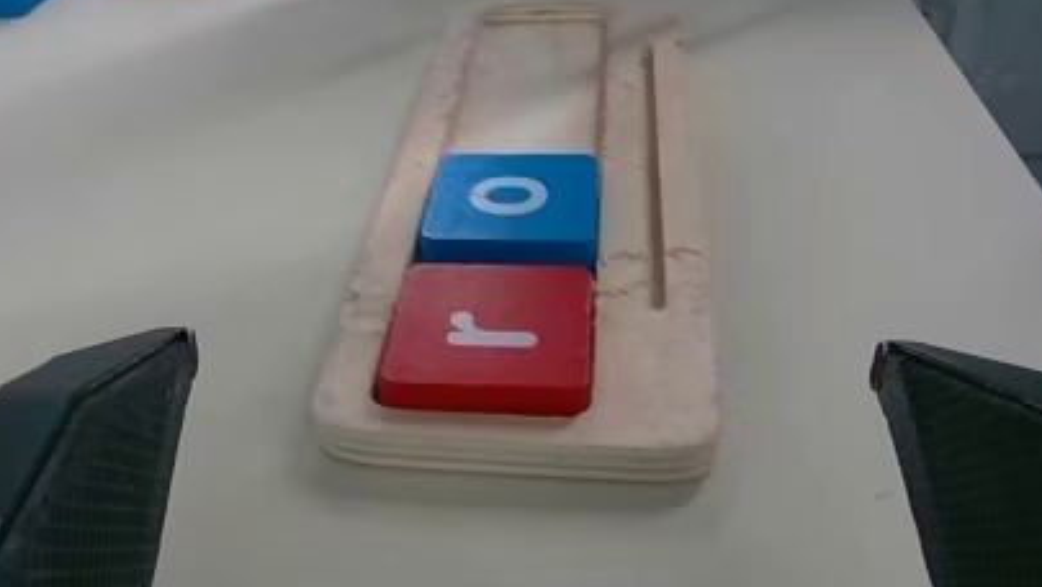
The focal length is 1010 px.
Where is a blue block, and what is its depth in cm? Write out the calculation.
Pixel: (500, 209)
Opposite edges: (425, 211), (598, 211)
Size in pixels = 598 - 425 = 173 px
Actual size ≈ 3.0 cm
Depth = focal length · actual size / size in pixels = 1010 · 3.0 / 173 = 17.5 cm
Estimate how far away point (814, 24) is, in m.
0.250
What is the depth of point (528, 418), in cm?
14.0
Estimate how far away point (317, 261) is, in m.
0.184
